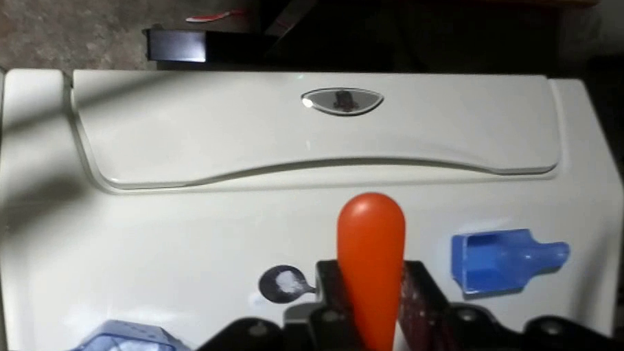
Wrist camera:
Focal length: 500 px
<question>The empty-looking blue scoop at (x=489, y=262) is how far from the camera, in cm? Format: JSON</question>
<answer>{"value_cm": 55.5}</answer>
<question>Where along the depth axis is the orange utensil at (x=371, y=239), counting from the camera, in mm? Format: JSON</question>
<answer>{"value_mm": 155}</answer>
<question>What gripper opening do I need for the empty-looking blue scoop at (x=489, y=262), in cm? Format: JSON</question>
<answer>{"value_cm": 6.9}</answer>
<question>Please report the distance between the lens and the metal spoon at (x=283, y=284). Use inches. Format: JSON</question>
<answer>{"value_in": 20.1}</answer>
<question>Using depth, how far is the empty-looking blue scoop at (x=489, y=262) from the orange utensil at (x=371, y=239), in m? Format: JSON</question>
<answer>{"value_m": 0.449}</answer>
